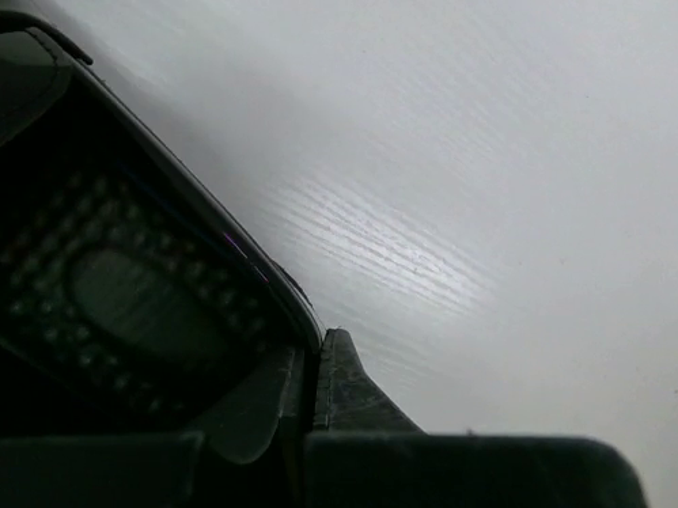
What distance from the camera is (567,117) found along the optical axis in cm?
23.6

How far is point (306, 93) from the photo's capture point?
0.663 feet

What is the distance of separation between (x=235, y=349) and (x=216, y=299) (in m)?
0.020

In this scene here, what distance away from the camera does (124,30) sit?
0.181m

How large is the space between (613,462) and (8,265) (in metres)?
0.191

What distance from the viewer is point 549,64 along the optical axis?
0.228 meters

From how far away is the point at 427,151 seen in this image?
0.723 ft

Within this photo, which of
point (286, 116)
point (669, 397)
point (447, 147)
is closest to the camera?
point (286, 116)

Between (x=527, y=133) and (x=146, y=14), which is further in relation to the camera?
(x=527, y=133)

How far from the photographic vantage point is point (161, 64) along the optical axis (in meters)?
0.186

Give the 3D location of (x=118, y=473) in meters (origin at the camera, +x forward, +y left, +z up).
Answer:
(0.031, 0.013, -0.013)

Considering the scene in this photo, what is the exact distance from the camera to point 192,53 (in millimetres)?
188

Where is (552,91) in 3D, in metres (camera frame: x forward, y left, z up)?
(0.231, -0.092, 0.070)

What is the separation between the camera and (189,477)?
0.035 meters

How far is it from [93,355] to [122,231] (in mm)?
46

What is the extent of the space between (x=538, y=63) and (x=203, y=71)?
0.138 metres

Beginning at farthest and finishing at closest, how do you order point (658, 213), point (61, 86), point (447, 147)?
point (658, 213), point (447, 147), point (61, 86)

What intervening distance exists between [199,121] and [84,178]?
4.4 centimetres

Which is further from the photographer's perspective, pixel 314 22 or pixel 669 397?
pixel 669 397

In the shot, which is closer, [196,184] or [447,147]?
[196,184]

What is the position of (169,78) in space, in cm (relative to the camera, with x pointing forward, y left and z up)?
(18.8, 5.9, 6.1)

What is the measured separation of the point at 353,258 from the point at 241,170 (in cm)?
5.8

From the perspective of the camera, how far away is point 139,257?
7.25 inches
